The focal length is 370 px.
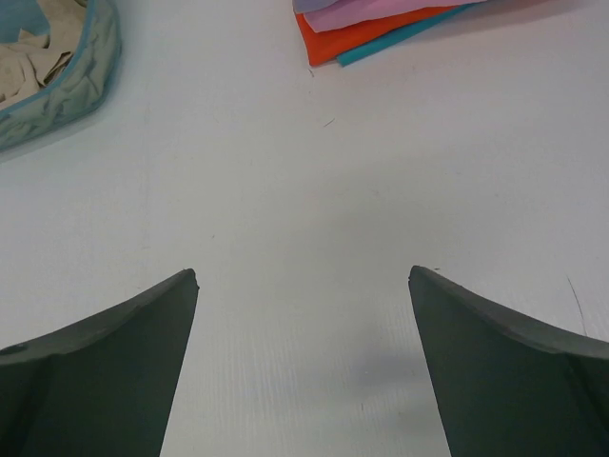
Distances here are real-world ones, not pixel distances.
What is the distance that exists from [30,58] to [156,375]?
0.585 m

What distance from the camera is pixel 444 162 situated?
1.023 feet

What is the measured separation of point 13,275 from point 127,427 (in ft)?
1.531

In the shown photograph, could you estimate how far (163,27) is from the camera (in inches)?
19.37

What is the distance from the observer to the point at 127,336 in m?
0.093

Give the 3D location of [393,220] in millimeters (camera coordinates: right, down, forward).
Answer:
(74, -11, 312)

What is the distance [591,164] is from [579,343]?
0.268 metres

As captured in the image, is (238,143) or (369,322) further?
(238,143)

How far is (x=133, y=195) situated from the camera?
1.370ft

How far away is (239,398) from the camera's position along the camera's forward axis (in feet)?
1.019

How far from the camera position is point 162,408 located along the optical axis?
11.4 cm

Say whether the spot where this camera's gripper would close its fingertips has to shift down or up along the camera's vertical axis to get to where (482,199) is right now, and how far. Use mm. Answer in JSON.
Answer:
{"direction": "up", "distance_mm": 45}

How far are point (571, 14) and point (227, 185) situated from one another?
34.0 cm

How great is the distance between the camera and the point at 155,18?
50.3cm

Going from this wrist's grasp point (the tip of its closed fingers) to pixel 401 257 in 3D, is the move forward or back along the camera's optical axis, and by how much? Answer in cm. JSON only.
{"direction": "forward", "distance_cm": 15.2}

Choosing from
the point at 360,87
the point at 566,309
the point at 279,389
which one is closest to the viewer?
the point at 566,309

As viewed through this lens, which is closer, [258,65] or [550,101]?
[550,101]

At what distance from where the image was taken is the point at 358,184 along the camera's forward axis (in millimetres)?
332

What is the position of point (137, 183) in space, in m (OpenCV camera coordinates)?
(-0.192, -0.057, 0.421)

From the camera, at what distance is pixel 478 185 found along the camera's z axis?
29.7cm

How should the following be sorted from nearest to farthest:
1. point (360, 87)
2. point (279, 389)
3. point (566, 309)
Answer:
point (566, 309)
point (279, 389)
point (360, 87)

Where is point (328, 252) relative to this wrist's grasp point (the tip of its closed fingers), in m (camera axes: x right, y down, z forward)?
(0.021, -0.001, 0.173)

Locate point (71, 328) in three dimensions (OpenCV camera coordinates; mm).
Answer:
(-57, 23, 89)

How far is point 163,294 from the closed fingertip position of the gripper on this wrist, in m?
0.055

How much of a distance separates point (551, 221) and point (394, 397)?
0.175 metres

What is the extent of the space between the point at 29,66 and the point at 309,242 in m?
0.470
